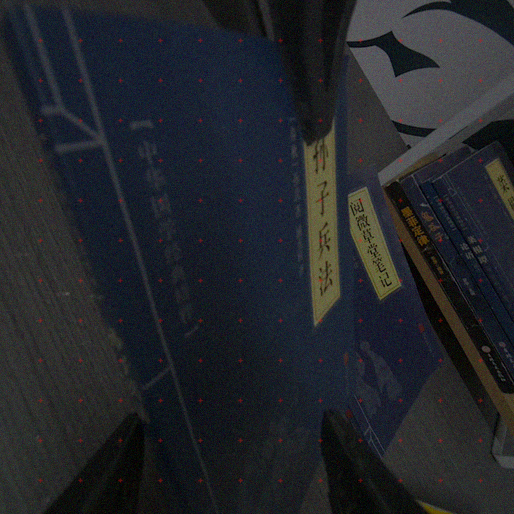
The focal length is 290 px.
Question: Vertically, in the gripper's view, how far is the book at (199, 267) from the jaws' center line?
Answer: up by 0.052 m

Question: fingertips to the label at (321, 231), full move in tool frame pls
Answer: right by 0.038 m, up by 0.042 m and forward by 0.053 m

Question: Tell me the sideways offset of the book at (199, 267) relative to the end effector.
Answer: left by 0.009 m

